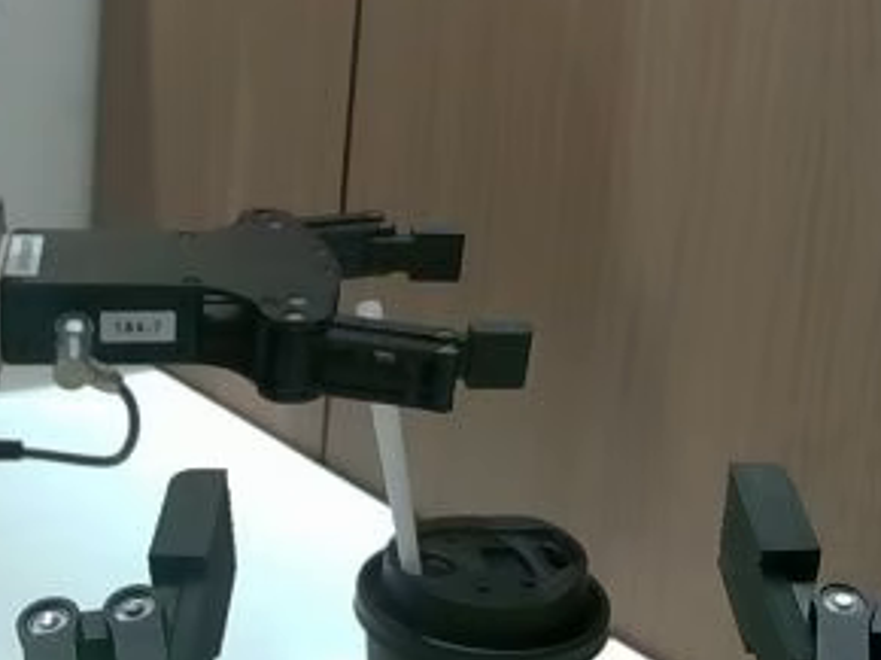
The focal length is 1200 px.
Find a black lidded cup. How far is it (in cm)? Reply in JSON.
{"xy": [481, 646], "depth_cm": 38.6}
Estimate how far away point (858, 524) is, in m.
0.486
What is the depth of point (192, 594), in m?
0.155
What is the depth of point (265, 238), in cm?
37.8
